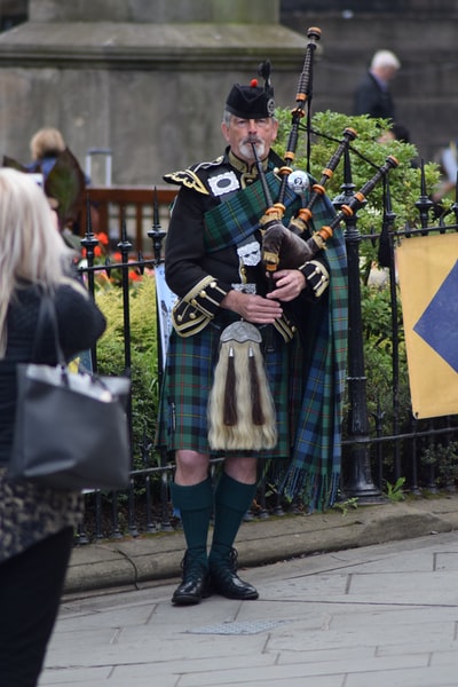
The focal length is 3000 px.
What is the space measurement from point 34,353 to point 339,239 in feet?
13.1

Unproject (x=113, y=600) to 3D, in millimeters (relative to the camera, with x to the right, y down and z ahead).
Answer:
(-447, 998, 11657)

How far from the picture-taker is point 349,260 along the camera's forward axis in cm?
1331

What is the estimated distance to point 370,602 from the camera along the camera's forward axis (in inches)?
438

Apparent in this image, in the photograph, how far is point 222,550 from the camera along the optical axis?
11.4m

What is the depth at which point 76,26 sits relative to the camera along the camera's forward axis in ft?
79.4

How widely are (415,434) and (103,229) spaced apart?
29.7 ft

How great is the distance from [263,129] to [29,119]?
13.4 m

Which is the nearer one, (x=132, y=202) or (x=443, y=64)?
(x=132, y=202)

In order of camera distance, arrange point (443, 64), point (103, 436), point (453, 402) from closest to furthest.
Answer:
1. point (103, 436)
2. point (453, 402)
3. point (443, 64)

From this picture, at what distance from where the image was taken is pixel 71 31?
79.2 ft

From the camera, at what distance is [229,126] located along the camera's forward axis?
1118 cm

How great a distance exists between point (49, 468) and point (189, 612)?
391 cm

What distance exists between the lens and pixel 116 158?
24388mm

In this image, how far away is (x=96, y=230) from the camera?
72.3 feet

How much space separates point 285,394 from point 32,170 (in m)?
8.87

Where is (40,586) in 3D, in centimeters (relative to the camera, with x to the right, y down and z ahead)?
(-48, 61, 758)

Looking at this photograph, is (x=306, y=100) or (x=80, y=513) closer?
(x=80, y=513)

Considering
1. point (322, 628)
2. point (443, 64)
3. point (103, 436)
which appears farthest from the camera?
point (443, 64)

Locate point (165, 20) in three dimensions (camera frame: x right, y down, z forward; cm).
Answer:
(-51, -261, 2424)

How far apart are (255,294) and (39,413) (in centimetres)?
385

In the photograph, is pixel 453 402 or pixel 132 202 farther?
pixel 132 202

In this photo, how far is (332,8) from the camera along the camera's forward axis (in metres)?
40.6
